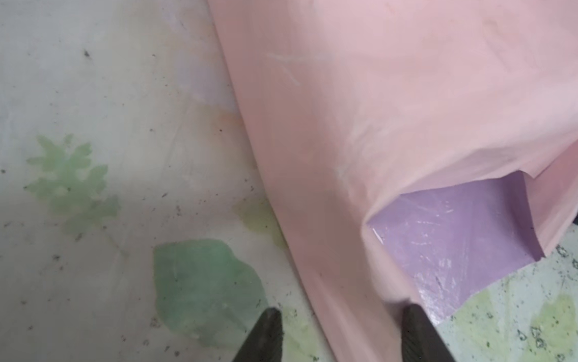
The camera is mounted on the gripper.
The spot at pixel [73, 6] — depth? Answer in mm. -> Roughly 144 mm from the viewpoint.
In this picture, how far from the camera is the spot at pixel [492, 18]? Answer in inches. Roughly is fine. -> I'd say 4 in.
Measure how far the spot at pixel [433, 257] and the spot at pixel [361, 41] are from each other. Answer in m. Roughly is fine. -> Close to 0.12 m.
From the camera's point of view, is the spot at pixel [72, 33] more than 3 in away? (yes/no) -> yes
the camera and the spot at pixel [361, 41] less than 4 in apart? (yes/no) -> yes
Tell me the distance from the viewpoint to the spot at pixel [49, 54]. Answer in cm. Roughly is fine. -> That's 14 cm.
